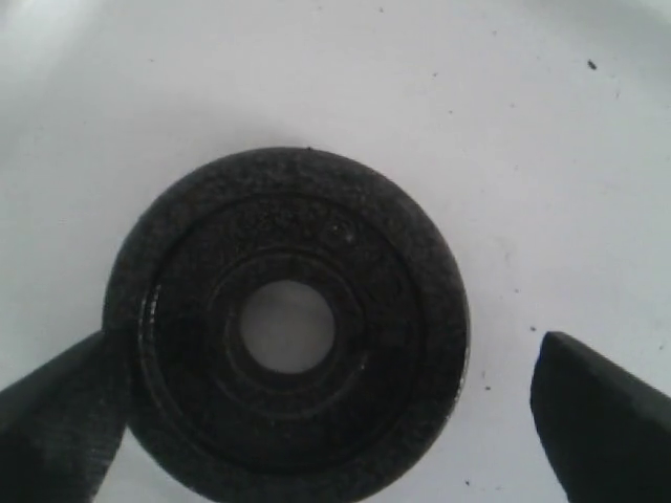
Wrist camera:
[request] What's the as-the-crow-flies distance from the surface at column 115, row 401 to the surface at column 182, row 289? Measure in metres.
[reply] 0.031 m
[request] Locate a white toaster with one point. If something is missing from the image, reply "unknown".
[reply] unknown
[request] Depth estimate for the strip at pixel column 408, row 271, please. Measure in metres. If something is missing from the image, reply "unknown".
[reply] unknown
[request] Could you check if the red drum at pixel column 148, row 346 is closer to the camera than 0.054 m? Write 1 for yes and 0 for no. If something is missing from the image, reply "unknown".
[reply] unknown
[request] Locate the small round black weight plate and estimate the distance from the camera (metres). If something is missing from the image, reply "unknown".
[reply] column 356, row 263, 0.133 m
